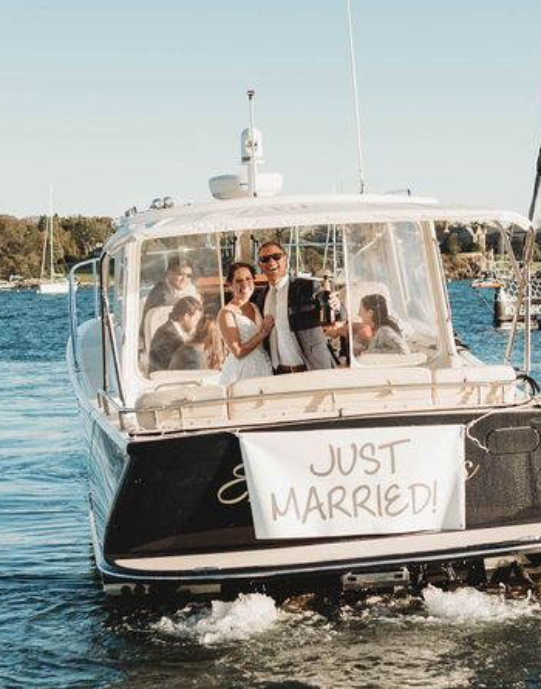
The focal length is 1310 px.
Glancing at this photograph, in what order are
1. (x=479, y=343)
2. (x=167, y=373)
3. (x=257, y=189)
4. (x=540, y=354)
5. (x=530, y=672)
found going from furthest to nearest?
(x=479, y=343) → (x=540, y=354) → (x=257, y=189) → (x=167, y=373) → (x=530, y=672)

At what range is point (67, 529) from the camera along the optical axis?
42.8ft

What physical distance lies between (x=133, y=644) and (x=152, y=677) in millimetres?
642

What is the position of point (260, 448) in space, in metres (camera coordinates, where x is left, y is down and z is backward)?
(0.06, 0.66, -8.27)

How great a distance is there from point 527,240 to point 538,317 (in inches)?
1530

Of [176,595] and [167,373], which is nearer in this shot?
[176,595]

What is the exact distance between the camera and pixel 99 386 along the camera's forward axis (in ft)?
39.9

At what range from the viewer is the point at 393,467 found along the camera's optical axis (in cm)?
832

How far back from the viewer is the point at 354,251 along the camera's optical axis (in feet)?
33.6

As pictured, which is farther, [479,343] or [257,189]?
[479,343]

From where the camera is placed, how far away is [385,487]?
8.33m

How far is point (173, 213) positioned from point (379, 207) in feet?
5.73

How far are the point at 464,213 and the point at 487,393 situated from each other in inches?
51.4

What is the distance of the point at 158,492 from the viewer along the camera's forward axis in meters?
8.36

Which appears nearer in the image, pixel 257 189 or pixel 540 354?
pixel 257 189

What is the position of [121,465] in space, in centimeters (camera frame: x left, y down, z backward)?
(99, 80, -871)

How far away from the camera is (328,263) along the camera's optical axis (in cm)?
1114

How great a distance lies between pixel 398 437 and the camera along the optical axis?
328 inches

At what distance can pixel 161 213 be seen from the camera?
10.5 metres

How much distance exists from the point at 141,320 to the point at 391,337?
1.97 metres

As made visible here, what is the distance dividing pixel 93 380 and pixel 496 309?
125 feet

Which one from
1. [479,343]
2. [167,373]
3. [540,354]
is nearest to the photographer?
[167,373]

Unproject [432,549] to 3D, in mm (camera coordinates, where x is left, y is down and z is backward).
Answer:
(-1046, 1327, -8473)
